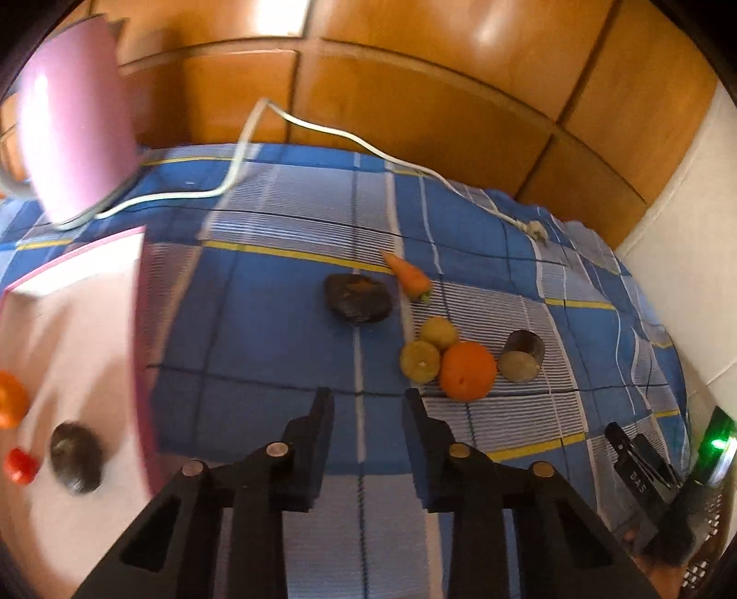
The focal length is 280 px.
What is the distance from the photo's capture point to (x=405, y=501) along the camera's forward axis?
137mm

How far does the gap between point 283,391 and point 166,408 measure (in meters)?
0.074

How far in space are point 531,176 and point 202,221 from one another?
0.485 meters

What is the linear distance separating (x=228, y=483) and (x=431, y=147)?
1.426 ft

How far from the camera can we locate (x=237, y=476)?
0.217ft

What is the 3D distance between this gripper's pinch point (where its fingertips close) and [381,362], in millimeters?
57

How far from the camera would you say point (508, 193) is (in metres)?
0.411

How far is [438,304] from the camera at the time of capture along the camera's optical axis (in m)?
0.228

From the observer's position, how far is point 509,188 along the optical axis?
40.4 centimetres

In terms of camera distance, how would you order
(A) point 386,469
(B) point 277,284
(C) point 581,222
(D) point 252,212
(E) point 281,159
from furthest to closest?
(C) point 581,222 > (E) point 281,159 > (D) point 252,212 > (B) point 277,284 > (A) point 386,469

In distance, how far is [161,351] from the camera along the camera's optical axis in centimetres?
14.5

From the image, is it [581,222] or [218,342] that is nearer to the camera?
[218,342]

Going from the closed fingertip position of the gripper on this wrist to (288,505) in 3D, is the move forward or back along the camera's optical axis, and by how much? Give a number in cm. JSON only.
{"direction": "back", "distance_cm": 6.7}

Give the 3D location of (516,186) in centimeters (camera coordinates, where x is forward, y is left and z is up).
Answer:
(39.8, -25.7, 23.2)

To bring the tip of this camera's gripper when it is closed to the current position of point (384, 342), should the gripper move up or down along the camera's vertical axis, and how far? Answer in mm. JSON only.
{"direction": "up", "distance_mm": 20}

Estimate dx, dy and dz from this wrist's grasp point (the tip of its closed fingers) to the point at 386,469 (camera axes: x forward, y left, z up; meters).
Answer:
(0.015, -0.011, -0.050)

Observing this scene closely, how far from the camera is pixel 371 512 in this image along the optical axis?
0.424ft

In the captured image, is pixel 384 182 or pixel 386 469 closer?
pixel 386 469

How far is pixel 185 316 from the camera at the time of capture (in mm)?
163

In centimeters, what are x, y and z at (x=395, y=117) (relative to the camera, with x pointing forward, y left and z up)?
(31.1, -4.0, 27.8)

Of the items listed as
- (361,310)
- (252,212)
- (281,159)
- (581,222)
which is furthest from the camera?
(581,222)

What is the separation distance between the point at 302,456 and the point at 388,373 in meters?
0.112

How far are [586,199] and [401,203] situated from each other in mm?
425

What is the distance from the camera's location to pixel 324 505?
0.414 ft

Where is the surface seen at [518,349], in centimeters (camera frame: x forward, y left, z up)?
(18.6, -11.2, -2.0)

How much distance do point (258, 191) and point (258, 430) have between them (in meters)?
0.228
